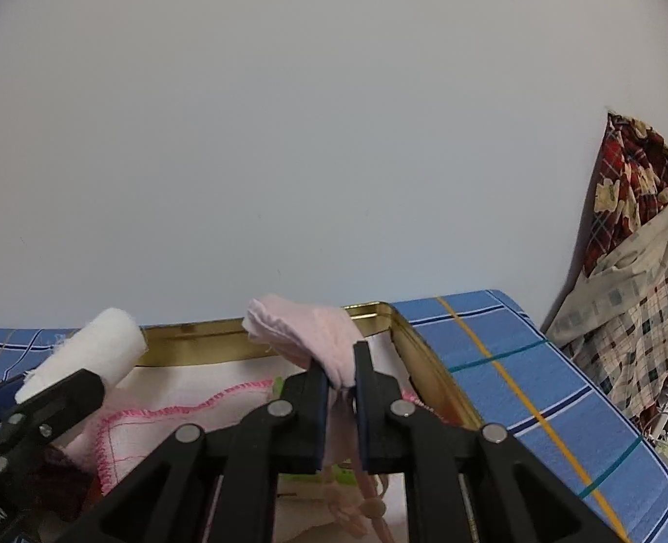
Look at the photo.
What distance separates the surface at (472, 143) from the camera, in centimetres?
28.1
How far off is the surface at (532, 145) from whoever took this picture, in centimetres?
29.2
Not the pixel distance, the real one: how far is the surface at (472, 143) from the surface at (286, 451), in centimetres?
32.7
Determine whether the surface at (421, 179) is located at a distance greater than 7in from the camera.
yes
